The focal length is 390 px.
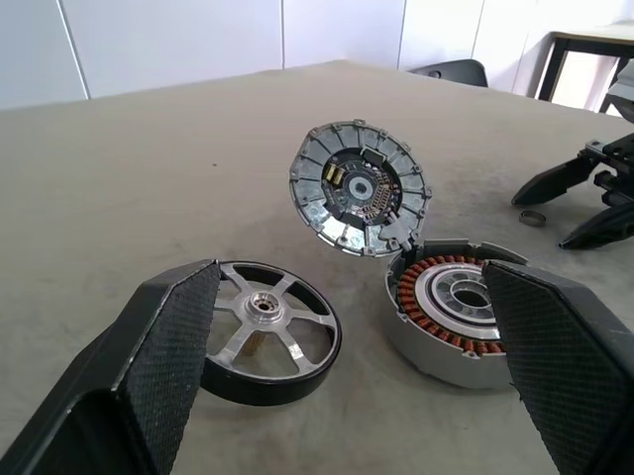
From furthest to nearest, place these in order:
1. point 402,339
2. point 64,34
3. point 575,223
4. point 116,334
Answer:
point 64,34 → point 575,223 → point 402,339 → point 116,334

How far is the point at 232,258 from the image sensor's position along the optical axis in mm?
257

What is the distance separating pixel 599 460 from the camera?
6.1cm

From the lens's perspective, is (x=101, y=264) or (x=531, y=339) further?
(x=101, y=264)

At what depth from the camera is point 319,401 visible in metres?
0.176

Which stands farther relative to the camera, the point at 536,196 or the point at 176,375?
the point at 536,196

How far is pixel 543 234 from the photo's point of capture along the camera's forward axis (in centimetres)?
30.0

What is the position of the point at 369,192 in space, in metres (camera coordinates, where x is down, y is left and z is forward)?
(-0.030, -0.031, 0.234)

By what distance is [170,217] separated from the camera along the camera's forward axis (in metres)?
0.306

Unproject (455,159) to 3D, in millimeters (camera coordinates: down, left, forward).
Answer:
(-90, -149, 416)

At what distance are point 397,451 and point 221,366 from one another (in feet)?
0.265

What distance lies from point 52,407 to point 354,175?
0.658 feet

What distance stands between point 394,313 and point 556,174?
0.228 meters

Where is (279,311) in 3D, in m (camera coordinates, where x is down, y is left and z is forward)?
(0.032, 0.018, 0.181)

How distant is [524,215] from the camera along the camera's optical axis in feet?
1.050

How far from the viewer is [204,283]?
0.304 ft

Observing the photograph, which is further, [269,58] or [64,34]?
[269,58]

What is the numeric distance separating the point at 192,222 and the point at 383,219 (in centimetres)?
15.2

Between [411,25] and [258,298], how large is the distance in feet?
3.431

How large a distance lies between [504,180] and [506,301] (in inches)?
12.95

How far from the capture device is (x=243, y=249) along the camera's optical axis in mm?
267

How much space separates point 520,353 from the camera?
84mm

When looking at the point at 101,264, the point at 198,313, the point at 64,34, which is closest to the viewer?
the point at 198,313
